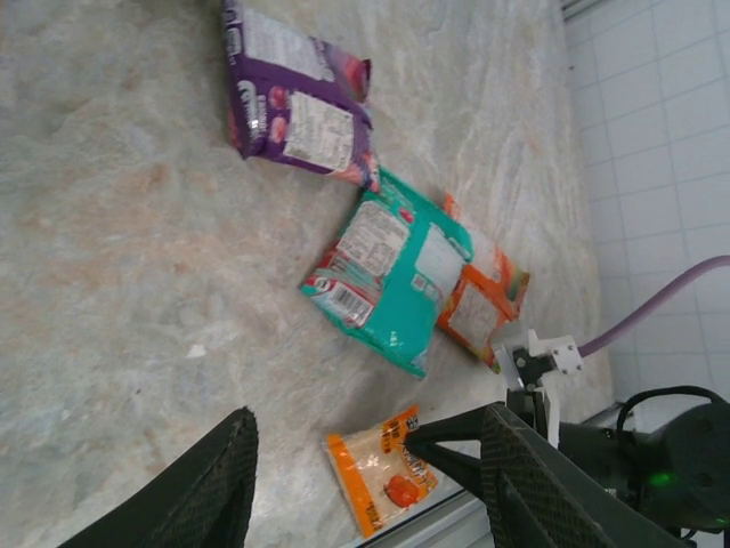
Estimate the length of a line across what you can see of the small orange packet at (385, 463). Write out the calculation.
Actual size ≈ 7.7 cm
Edge pixels: (372, 427), (403, 514)
Apparent size = √((403 − 372)² + (514 − 427)²) = 92 px
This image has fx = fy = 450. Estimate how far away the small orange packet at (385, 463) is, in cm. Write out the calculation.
Distance = focal length × actual size ÷ apparent size = 450 × 7.7 ÷ 92 = 37.7 cm
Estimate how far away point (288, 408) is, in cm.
33.2
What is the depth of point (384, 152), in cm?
43.6
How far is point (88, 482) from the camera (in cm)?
24.4
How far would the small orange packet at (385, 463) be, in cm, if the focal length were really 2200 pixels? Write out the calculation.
Distance = focal length × actual size ÷ apparent size = 2200 × 7.7 ÷ 92 = 184.1 cm
